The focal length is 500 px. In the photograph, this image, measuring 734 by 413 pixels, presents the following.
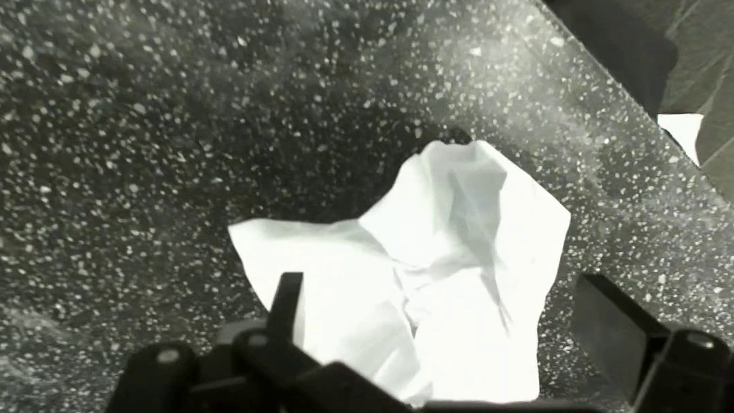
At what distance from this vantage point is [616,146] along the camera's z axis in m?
0.22

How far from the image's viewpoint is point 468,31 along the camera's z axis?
0.633ft

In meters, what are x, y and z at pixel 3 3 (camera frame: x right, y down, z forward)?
(-0.123, -0.069, 0.167)

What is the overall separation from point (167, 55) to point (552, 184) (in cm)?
16.7

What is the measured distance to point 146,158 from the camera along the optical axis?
0.640ft

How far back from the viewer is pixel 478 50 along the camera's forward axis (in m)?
0.20

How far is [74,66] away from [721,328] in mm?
334

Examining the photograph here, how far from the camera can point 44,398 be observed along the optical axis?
0.24 meters

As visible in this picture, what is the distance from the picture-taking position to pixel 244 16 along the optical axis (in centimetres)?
17.9

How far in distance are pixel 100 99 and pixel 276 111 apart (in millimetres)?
65

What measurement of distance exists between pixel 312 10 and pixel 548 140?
111mm

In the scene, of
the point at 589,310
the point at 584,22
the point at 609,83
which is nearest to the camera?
the point at 589,310

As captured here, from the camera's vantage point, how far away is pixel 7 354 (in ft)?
0.73

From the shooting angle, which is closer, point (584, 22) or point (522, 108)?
point (522, 108)

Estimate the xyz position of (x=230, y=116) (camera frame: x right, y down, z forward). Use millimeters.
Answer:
(-53, -35, 193)

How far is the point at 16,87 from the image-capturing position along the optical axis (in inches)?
7.00

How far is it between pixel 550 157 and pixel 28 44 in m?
0.21

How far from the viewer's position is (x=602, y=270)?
0.25 meters

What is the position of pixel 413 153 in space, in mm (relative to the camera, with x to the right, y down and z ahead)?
(19, -22, 210)

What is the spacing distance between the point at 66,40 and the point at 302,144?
0.297 ft

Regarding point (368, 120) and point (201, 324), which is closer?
point (368, 120)

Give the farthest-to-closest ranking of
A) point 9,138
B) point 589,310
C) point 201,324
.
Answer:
point 201,324
point 9,138
point 589,310

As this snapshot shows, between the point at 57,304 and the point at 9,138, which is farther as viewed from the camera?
the point at 57,304
